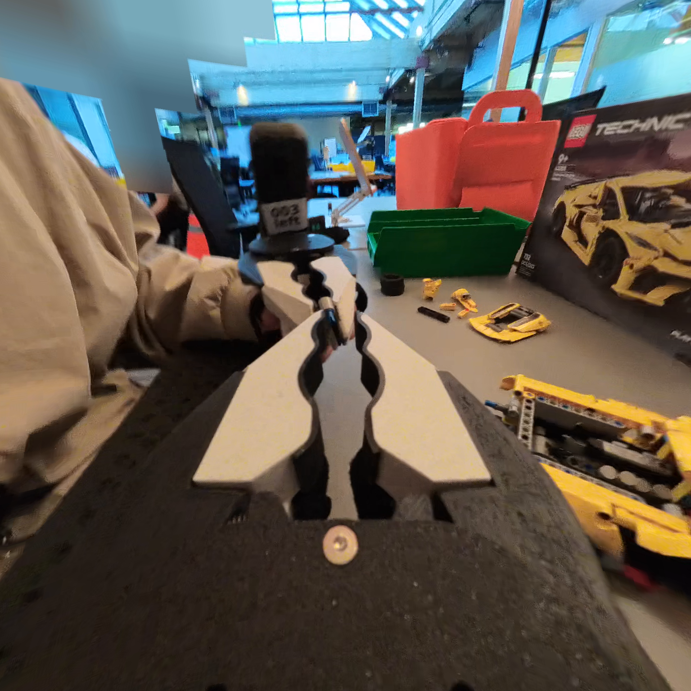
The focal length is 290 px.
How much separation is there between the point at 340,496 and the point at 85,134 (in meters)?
6.872

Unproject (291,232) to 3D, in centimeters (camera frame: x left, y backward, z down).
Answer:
(5.1, -27.1, -10.6)

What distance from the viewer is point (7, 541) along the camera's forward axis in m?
0.201

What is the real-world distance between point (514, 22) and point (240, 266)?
5950 mm

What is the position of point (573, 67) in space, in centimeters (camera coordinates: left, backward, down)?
(-365.0, -463.4, -445.0)

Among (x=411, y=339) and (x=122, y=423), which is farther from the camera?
(x=411, y=339)

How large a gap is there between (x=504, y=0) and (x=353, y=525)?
7.511 metres

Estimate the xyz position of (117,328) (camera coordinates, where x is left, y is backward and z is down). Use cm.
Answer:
(23.4, -29.9, -1.7)

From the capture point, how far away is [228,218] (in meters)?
1.365

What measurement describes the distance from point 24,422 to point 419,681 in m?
0.271

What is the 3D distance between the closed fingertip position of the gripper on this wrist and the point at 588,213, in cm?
50.2

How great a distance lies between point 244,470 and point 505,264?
651 millimetres

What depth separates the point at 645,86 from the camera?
352.9 cm

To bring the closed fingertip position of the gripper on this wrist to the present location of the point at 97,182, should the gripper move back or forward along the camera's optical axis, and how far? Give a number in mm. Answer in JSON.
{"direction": "forward", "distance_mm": 149}

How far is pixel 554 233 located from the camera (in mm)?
498

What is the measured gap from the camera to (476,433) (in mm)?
74

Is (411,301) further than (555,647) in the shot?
Yes

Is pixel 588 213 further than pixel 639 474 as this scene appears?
Yes

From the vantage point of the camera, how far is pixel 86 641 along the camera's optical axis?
4.1cm

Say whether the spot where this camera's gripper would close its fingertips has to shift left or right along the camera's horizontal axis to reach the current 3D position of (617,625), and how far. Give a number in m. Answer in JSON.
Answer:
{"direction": "right", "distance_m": 0.042}

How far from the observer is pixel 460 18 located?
15.880 ft

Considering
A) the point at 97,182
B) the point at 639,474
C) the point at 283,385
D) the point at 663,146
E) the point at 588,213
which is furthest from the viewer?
the point at 588,213

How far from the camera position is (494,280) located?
574 mm

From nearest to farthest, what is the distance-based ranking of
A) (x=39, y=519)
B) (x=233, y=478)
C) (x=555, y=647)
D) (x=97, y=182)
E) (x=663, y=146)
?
(x=555, y=647)
(x=233, y=478)
(x=39, y=519)
(x=97, y=182)
(x=663, y=146)

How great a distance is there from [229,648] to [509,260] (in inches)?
26.47

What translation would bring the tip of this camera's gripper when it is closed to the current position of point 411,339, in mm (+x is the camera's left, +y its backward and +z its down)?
(-91, -247, 7)

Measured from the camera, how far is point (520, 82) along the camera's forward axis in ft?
16.177
